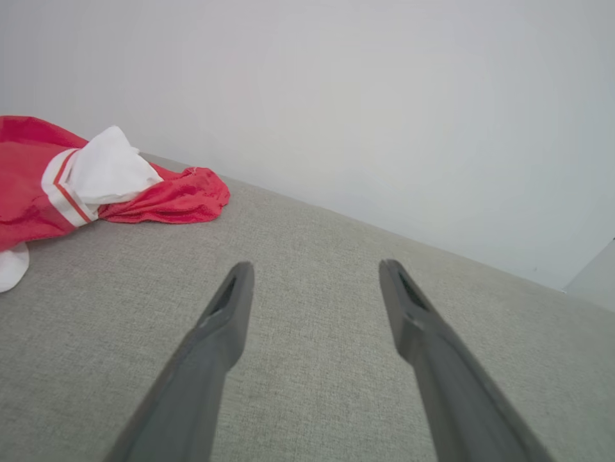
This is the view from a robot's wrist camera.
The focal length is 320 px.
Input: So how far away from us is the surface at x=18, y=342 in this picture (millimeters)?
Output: ~197 millimeters.
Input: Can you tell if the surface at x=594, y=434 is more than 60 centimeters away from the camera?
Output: No.
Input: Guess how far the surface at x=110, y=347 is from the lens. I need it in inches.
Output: ~8.2 inches.
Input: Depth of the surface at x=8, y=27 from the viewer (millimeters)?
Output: ~473 millimeters.
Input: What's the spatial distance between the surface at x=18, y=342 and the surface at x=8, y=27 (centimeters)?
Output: ~56.2 centimeters.
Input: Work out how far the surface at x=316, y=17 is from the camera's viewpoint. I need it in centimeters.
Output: ~45.5 centimeters.
